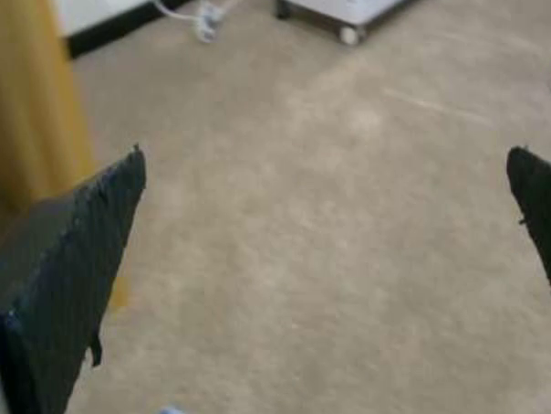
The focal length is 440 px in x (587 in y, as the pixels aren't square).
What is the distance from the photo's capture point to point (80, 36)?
1182mm

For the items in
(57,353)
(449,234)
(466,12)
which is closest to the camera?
(57,353)

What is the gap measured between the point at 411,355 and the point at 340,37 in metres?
0.803

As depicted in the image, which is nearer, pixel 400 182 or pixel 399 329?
pixel 399 329

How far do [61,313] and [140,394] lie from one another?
1.597ft

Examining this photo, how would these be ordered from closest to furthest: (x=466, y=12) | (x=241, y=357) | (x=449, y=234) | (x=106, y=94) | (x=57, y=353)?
(x=57, y=353) → (x=241, y=357) → (x=449, y=234) → (x=106, y=94) → (x=466, y=12)

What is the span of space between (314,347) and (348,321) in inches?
2.19

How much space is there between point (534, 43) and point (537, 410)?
870 mm

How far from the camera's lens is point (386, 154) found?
81.2 centimetres

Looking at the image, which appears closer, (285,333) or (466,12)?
(285,333)

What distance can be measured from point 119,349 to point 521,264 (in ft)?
1.817

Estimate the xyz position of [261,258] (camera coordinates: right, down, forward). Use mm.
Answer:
(-20, 55, 661)

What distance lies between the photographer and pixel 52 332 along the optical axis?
0.082m

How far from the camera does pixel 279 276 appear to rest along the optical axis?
634mm

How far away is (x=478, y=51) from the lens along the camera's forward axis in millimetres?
1078

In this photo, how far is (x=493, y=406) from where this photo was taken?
49.0 cm

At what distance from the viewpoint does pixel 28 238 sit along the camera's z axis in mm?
89

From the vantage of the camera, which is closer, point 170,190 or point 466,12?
point 170,190

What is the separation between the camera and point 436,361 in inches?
20.92

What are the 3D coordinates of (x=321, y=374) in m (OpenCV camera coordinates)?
(0.055, 0.147, 0.532)

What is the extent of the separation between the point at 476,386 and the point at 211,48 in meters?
0.903

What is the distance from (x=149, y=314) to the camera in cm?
60.9

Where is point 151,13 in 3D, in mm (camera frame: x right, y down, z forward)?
(-374, -442, 1327)
